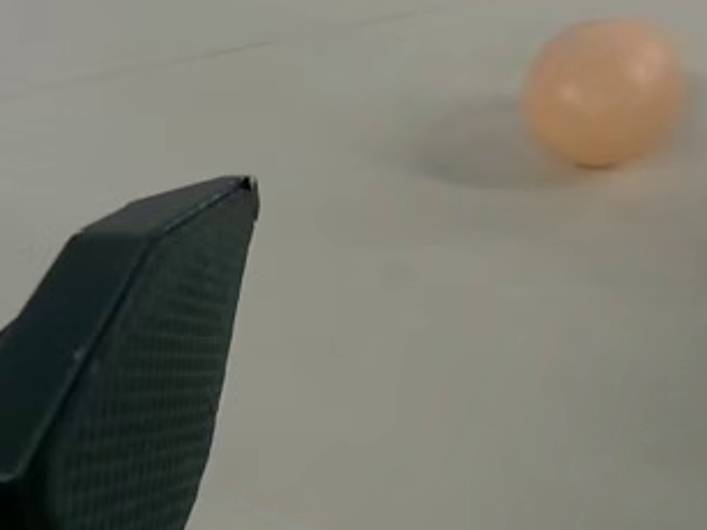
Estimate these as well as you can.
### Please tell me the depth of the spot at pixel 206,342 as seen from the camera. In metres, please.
0.091 metres

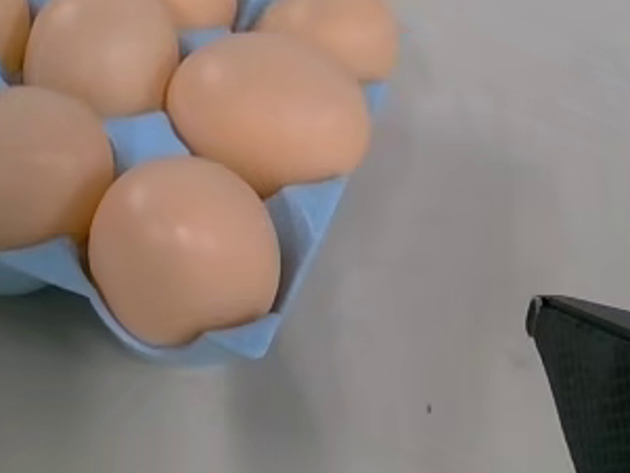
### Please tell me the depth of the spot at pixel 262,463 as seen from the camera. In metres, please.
0.170 metres

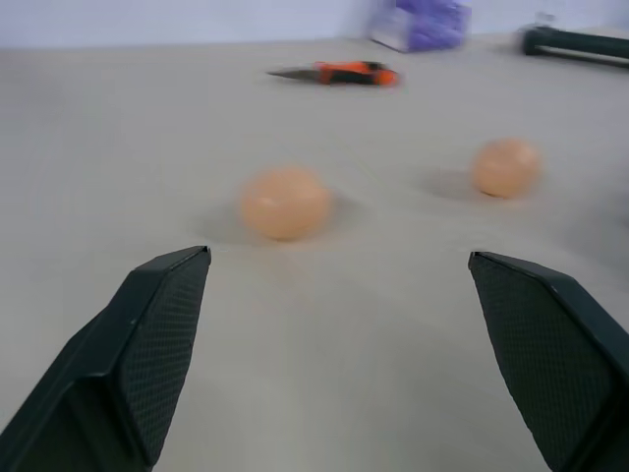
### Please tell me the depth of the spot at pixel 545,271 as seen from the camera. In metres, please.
0.078 metres

